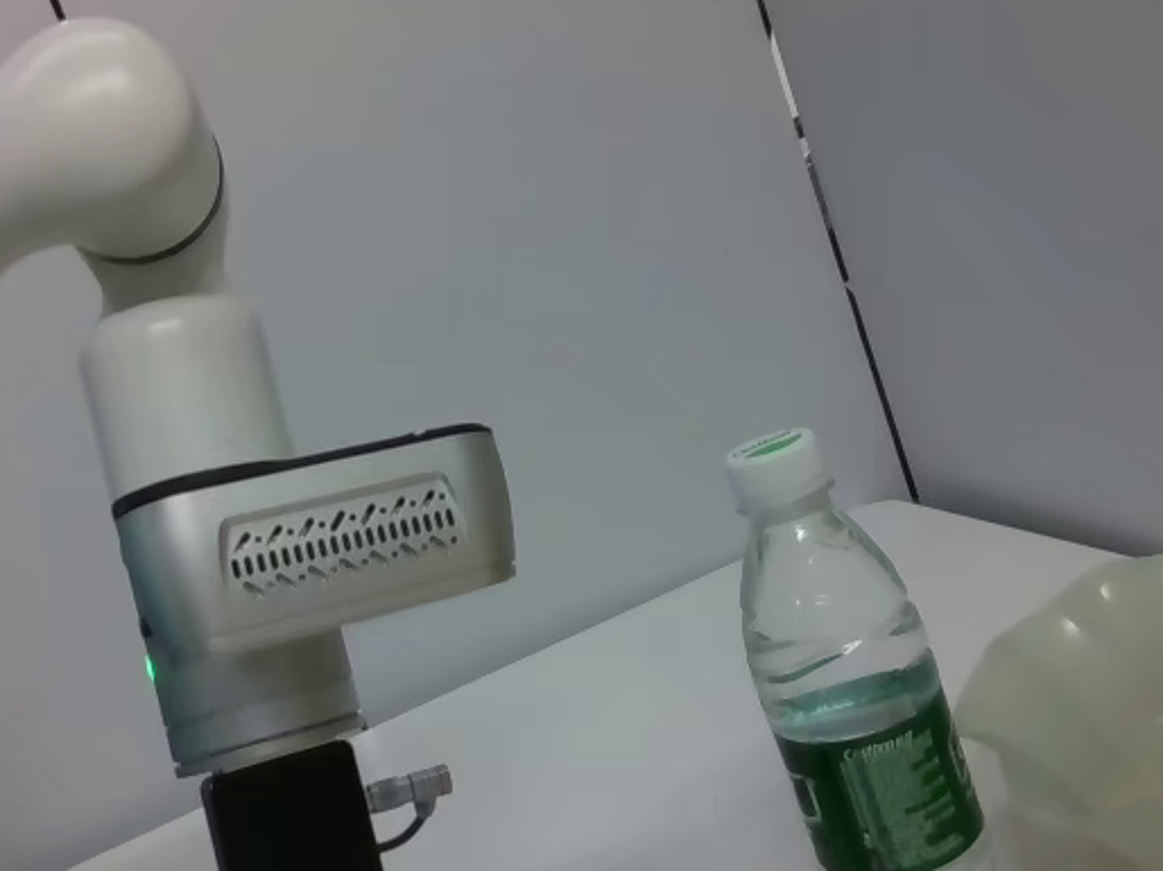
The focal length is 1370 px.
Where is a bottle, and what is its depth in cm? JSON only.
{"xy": [860, 725], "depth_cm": 44.4}
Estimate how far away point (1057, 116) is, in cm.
63.5
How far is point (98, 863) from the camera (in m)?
0.800
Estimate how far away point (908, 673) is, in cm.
44.7
